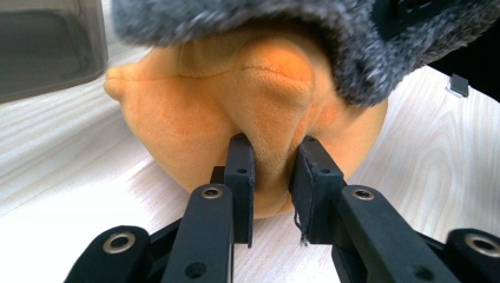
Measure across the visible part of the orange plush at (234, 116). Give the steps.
True size ≈ 8.2 cm
Edges: (177, 179), (312, 33)
Size in pixels = √((312 − 177)² + (179 − 33)²) = 199 px
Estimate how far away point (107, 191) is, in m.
0.150
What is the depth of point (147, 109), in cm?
10.1
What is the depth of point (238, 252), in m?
0.143
